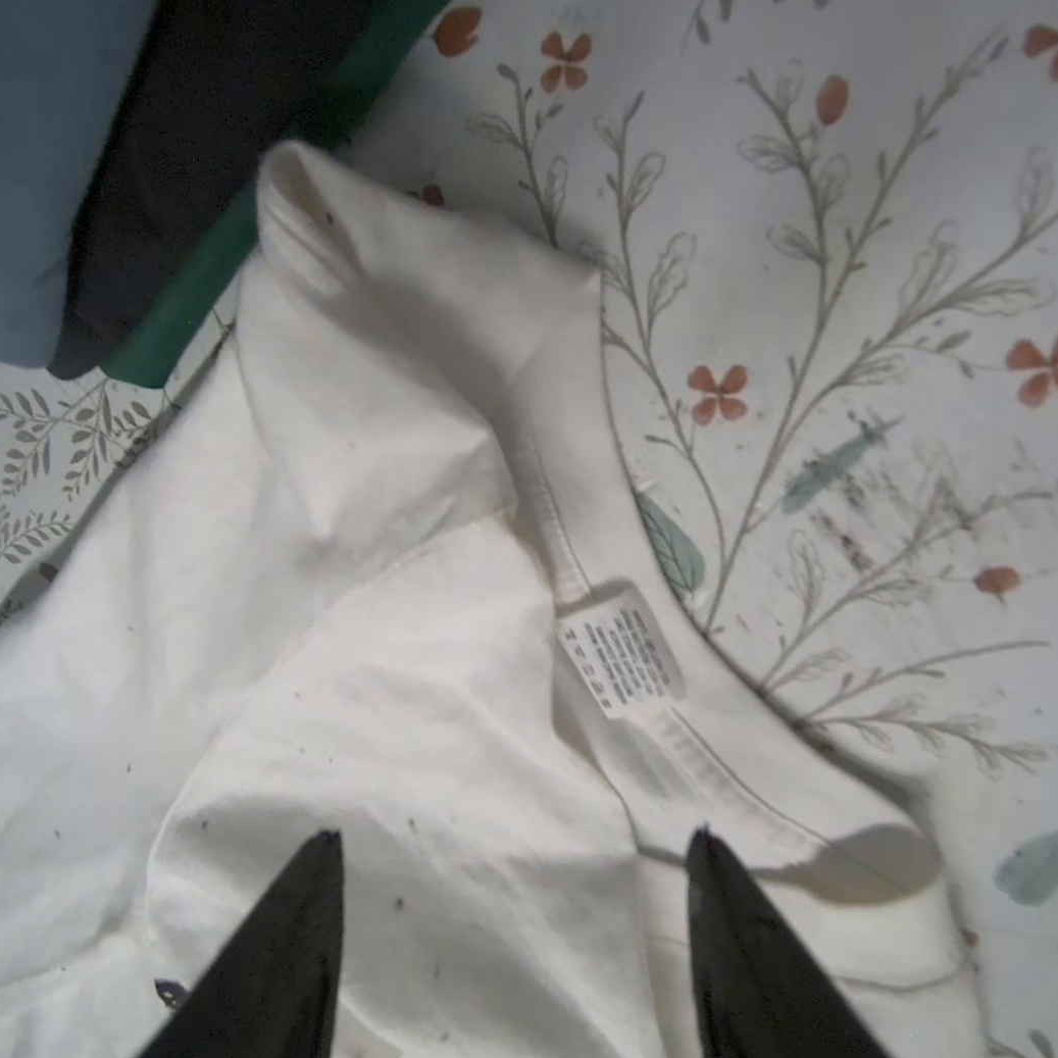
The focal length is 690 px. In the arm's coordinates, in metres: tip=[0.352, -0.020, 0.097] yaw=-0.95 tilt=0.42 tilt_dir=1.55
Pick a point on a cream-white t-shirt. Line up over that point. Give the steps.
Cream-white t-shirt: at (357, 627)
Where the gripper would land: (621, 625)
Error right in the picture ≈ -0.068 m
Error up in the picture ≈ -0.006 m
Picture right, in the arm's axes = (cos(yaw), sin(yaw)) = (cos(-0.95), sin(-0.95)) = (0.582, -0.813)
Picture up, in the arm's axes = (-sin(yaw), cos(yaw)) = (0.813, 0.582)
Move = error right · picture right + error up · picture up = -0.068 · (0.582, -0.813) + (-0.006) · (0.813, 0.582) = (-0.044, 0.052) m
New position = tip + move = (0.352, -0.020) + (-0.044, 0.052) = (0.308, 0.032) m
Distance to move = √((-0.044)² + 0.052²) = 0.068 m
Lined up already (within 0.02 m)? 0.068 ≥ 0.02, so no
